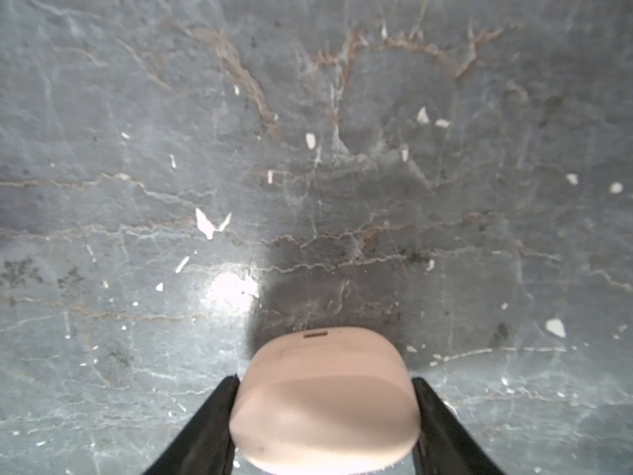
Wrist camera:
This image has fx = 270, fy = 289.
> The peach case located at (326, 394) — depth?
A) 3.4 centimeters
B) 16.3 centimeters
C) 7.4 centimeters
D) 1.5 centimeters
C
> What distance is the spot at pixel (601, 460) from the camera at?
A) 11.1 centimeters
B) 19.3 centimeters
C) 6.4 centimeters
A
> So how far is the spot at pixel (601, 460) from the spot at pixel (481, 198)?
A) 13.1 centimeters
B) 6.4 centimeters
A
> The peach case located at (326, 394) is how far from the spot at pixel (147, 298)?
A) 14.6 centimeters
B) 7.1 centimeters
B
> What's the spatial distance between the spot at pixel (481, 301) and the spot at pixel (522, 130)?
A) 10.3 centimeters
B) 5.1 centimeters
B
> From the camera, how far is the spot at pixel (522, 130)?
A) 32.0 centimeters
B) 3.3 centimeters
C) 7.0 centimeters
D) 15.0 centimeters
C
